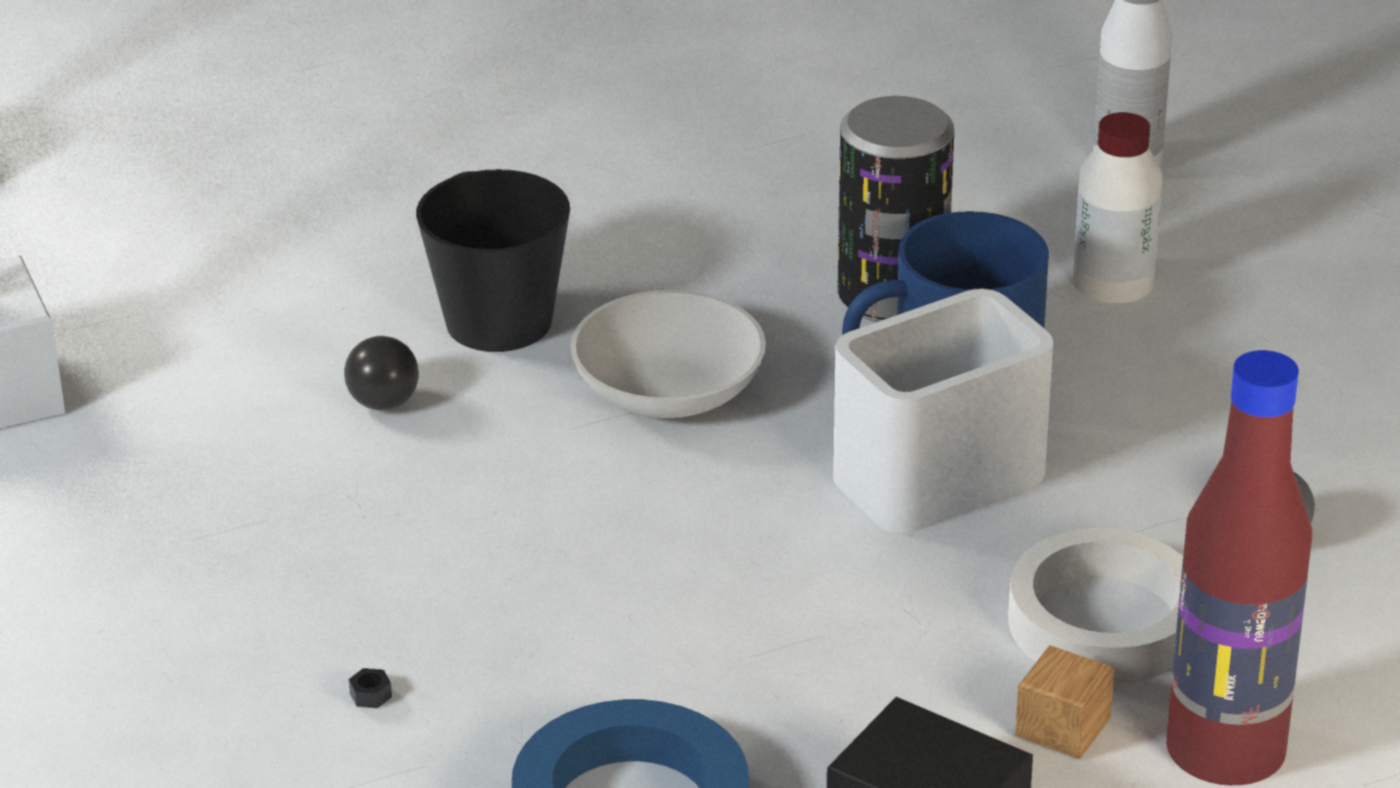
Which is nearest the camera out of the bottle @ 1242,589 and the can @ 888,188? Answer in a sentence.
Between the bottle @ 1242,589 and the can @ 888,188, the one more in the foreground is the bottle.

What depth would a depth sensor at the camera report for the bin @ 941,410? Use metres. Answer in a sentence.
From the viewpoint of this photo, the bin @ 941,410 is 1.82 meters away.

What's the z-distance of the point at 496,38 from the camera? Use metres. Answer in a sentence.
The point at 496,38 appears at a camera distance of 2.31 meters.

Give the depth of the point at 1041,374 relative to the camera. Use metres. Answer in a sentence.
The distance between the lens and the point at 1041,374 is 1.85 meters.

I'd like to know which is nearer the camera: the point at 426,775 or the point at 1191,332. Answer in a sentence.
Of the point at 426,775 and the point at 1191,332, nearest the camera position is the point at 426,775.

